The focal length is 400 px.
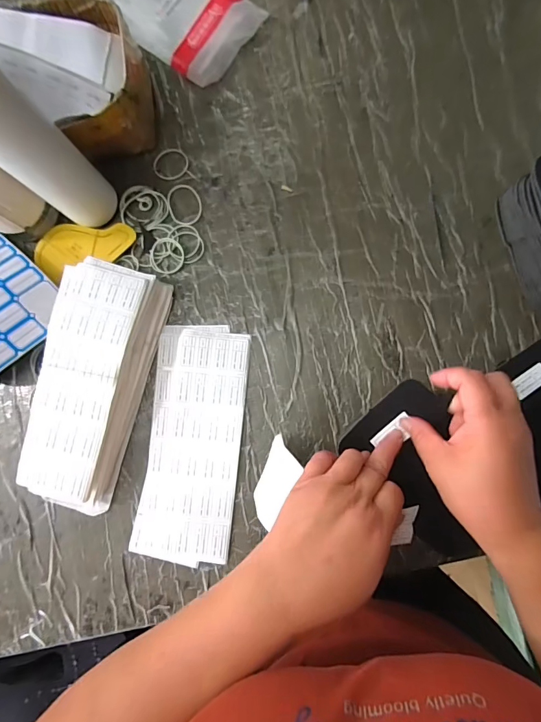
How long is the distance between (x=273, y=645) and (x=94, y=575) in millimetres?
307

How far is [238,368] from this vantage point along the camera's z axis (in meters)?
0.47

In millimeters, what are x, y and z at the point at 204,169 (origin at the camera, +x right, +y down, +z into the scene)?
(-81, -236, 495)

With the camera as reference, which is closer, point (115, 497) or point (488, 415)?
point (488, 415)

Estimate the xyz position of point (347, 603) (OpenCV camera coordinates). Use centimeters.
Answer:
(5.2, 16.2, 25.9)

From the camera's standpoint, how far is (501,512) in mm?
265

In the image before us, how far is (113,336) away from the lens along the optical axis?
1.438 feet

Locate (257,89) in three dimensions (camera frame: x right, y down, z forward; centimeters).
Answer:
(-1.5, -33.4, 49.6)

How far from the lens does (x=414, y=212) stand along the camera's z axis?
1.525 feet

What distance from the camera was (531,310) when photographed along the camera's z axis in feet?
1.44

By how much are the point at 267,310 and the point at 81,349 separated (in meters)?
0.21

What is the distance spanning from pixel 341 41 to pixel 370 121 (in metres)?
0.10

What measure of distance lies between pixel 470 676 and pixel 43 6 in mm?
690

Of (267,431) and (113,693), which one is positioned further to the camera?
(267,431)

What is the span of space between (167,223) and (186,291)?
0.286 ft

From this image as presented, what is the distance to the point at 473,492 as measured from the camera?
0.28 metres

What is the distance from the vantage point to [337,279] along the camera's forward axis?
46.9cm

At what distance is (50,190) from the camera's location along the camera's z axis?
0.43 metres

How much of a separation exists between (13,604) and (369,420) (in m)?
0.47

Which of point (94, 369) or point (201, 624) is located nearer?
point (201, 624)

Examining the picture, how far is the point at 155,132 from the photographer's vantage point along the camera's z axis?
19.81 inches
